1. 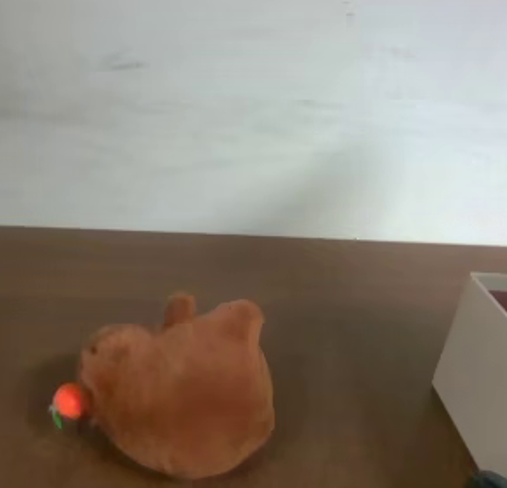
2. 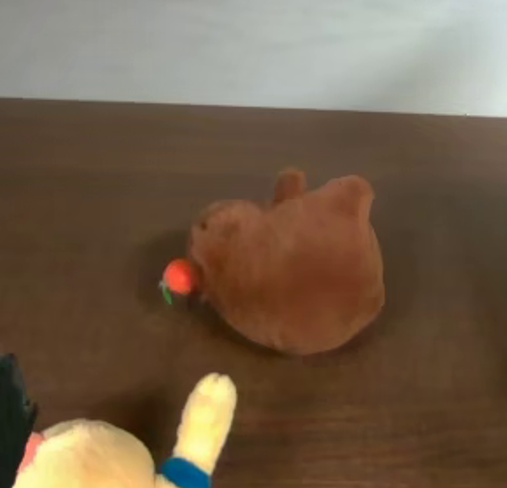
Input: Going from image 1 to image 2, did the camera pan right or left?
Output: left
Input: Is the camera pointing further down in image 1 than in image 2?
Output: no
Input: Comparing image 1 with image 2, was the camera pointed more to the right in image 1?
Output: yes
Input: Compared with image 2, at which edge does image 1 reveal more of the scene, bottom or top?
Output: top
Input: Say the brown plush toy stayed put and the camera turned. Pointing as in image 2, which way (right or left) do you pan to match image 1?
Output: right
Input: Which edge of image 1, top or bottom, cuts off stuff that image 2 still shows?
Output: bottom
